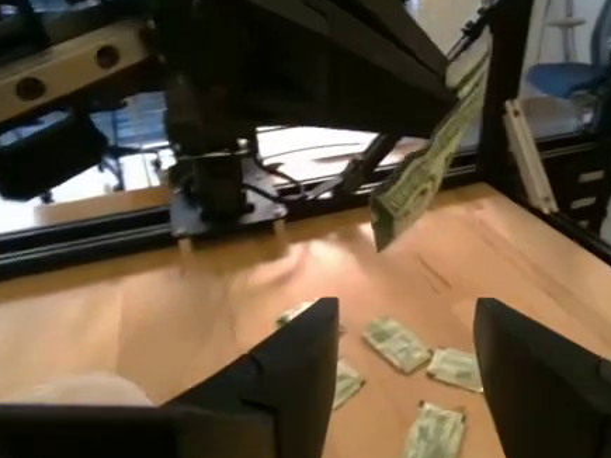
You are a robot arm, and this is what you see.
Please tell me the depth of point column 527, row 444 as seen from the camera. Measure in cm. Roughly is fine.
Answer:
7
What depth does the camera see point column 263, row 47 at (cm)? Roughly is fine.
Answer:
14
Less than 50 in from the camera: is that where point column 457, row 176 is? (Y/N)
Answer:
Y
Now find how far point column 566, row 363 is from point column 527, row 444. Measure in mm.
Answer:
17
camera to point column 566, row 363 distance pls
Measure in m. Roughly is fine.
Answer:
0.07
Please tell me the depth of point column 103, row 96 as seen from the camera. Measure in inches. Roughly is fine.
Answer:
6
